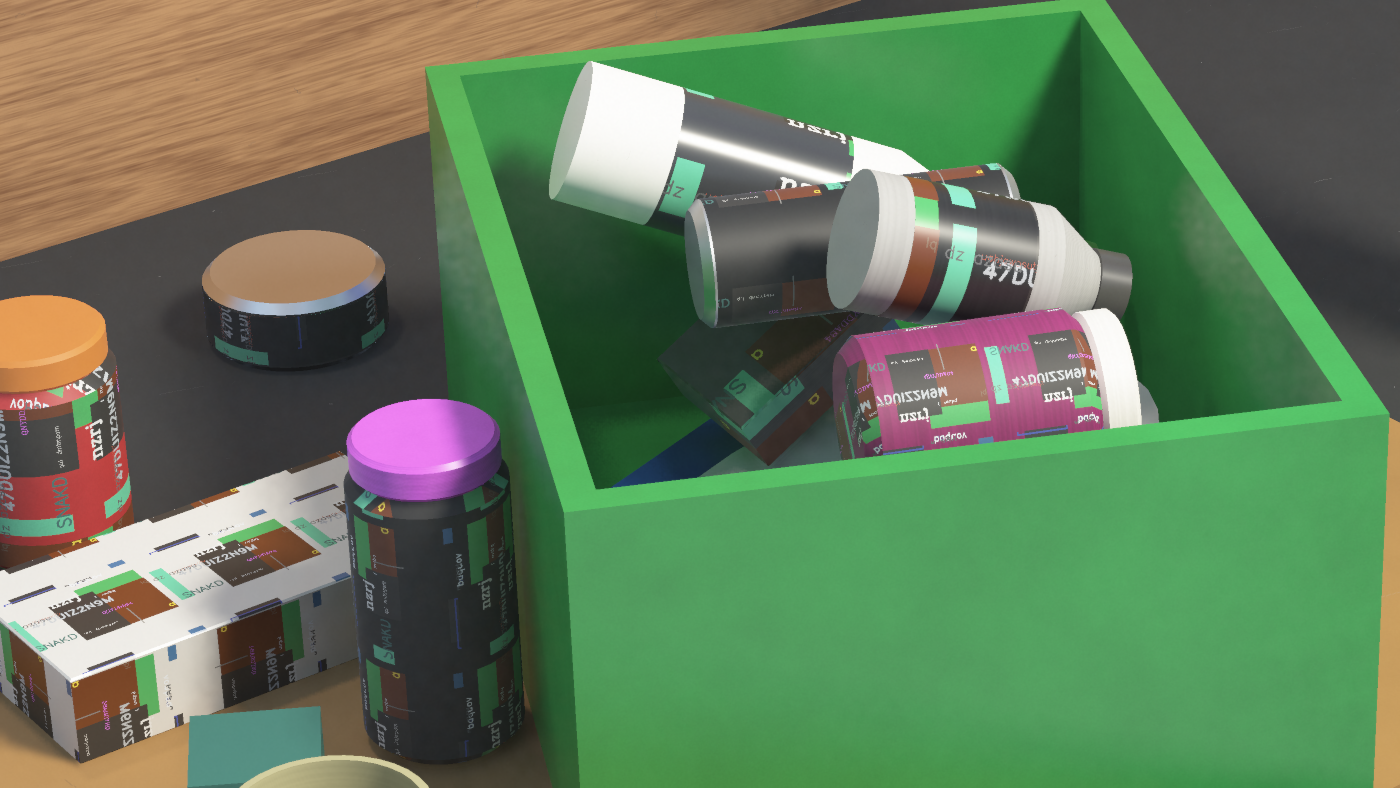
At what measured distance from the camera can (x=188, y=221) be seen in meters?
2.138

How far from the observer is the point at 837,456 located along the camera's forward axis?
1.823 meters

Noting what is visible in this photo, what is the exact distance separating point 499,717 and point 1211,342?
12.72 inches

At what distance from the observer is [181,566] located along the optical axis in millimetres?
1753

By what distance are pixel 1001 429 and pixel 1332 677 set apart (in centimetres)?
15.6

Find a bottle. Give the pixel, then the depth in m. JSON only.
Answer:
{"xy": [961, 255], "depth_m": 1.684}

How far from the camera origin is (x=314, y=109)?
2.177m

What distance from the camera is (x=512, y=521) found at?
1.667 m

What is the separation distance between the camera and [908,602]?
1.556 metres

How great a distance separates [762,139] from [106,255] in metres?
0.441

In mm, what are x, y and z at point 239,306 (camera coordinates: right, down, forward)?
(-210, -40, 1980)

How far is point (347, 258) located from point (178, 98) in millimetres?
168

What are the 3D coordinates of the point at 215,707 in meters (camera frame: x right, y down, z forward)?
(-0.193, 0.125, 1.725)

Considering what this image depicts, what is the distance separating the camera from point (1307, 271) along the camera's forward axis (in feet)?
6.707

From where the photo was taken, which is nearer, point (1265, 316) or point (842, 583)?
point (842, 583)

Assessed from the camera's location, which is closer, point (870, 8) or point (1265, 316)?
point (1265, 316)

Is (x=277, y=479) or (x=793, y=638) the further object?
(x=277, y=479)

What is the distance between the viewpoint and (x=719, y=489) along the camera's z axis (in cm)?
152.5
